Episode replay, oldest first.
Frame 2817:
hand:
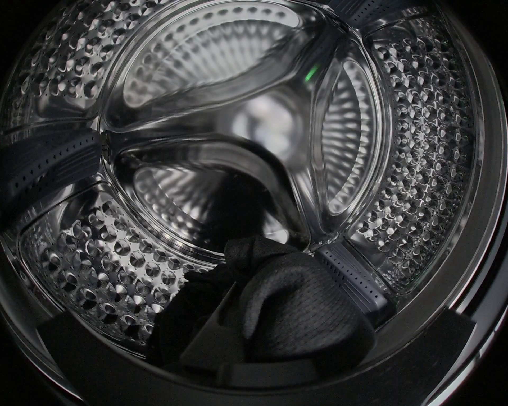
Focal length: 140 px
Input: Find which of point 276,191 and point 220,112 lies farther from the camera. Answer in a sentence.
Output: Point 276,191 is farther.
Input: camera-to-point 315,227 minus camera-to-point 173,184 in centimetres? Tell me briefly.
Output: Approximately 4.4 centimetres.
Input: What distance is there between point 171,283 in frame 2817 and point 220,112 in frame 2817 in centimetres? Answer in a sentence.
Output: My estimate is 23.2 centimetres.
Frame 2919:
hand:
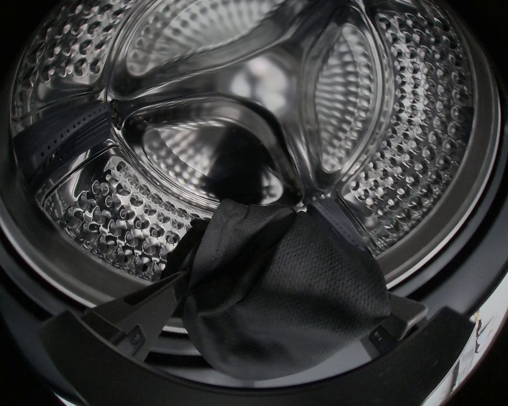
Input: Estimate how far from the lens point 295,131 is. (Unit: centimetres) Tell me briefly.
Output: Looks like 18.2 centimetres.
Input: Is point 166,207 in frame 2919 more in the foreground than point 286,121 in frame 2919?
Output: no
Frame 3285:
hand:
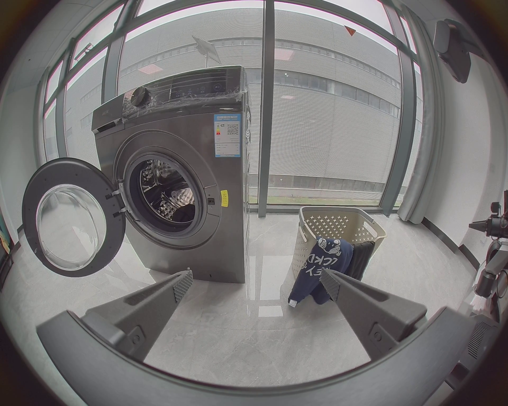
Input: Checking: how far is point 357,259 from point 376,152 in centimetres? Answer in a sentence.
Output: My estimate is 127.3 centimetres.
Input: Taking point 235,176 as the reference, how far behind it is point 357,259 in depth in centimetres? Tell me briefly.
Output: Around 5.6 centimetres deeper.
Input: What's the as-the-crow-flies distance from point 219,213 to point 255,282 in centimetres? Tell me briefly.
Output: Best guess: 44.5 centimetres.
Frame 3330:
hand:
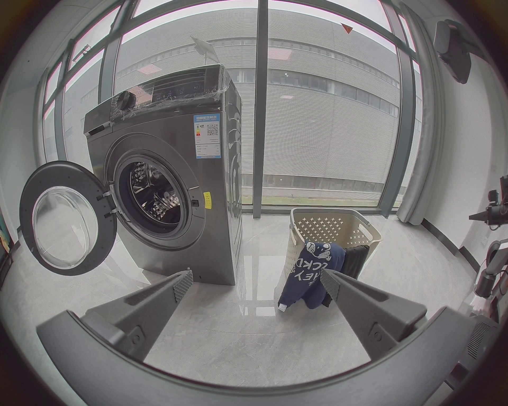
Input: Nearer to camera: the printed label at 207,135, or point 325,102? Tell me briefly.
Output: The printed label at 207,135, by the look of it.
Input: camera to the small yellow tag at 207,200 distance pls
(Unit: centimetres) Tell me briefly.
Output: Close to 38.4 centimetres.
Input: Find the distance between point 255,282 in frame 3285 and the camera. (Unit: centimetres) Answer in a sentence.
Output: It's 64.3 centimetres away.
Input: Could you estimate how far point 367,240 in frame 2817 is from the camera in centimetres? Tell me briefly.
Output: Maybe 20.0 centimetres.
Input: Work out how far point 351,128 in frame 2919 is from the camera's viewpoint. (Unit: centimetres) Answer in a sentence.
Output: It's about 20.3 centimetres away.
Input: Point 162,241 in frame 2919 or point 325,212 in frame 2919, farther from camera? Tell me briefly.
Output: Point 325,212 in frame 2919, I'd say.
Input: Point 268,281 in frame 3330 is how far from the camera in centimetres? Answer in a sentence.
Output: I'd estimate 65.0 centimetres.
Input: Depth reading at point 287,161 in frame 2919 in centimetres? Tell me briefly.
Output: Roughly 21.7 centimetres.
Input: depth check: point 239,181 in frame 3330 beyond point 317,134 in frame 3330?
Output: no
